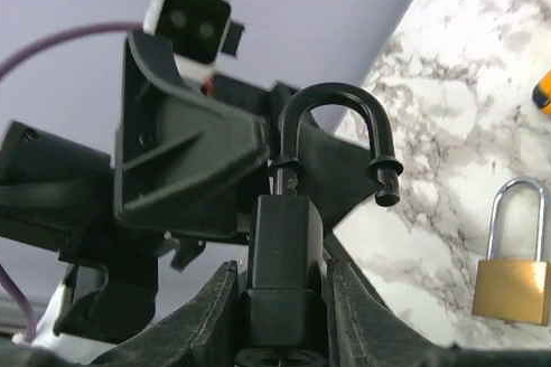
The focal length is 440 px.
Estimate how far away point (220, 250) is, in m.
0.712
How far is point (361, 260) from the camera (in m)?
0.491
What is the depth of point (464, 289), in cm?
37.2
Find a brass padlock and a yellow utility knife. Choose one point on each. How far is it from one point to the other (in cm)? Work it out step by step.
Brass padlock: pixel (513, 290), depth: about 32.1 cm
Yellow utility knife: pixel (550, 94), depth: about 33.0 cm
Offset in the image plane: about 15.1 cm
Depth offset = 33.0 - 32.1 = 0.9 cm
Straight-line distance = sqrt(offset in the image plane^2 + depth offset^2) = sqrt(15.1^2 + 0.9^2) = 15.1 cm
